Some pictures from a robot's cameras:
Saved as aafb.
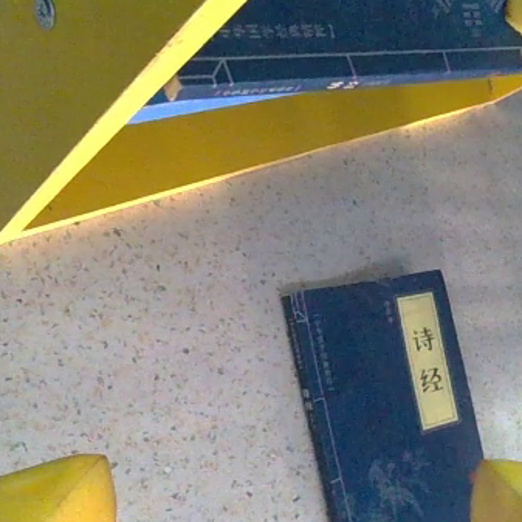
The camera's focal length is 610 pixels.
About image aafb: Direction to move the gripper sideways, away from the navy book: left.
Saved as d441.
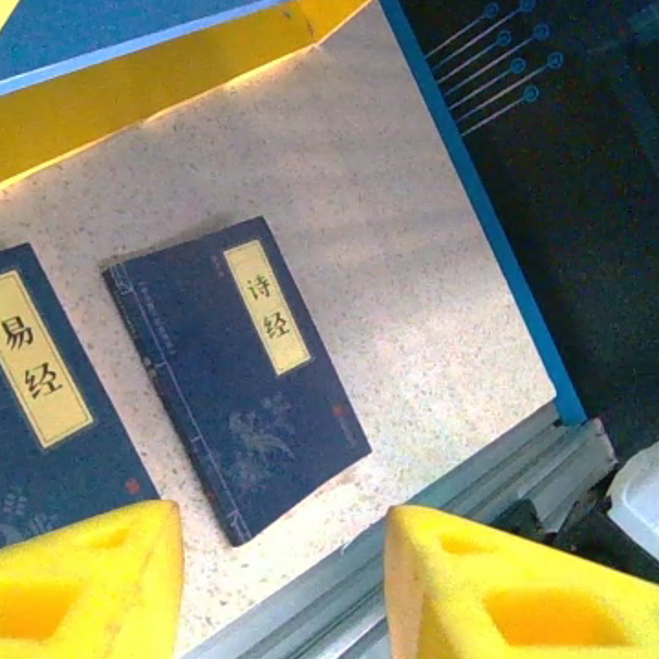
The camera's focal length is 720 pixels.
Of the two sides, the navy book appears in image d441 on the left.
